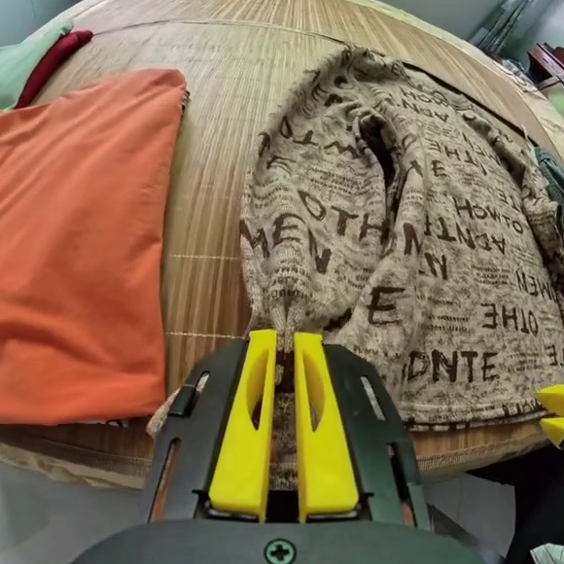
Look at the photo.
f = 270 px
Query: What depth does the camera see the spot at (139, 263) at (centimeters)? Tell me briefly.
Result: Looking through the camera, the spot at (139, 263) is about 22.1cm away.
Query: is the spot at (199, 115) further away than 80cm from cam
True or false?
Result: False.
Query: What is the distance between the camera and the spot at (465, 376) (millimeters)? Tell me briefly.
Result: The spot at (465, 376) has a depth from the camera of 258mm.
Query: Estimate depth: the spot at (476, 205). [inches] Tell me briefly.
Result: Measured from the camera, the spot at (476, 205) is 14.3in away.
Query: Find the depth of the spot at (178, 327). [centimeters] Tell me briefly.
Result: The camera is separated from the spot at (178, 327) by 23.2cm.
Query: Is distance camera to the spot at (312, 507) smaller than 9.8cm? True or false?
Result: True.
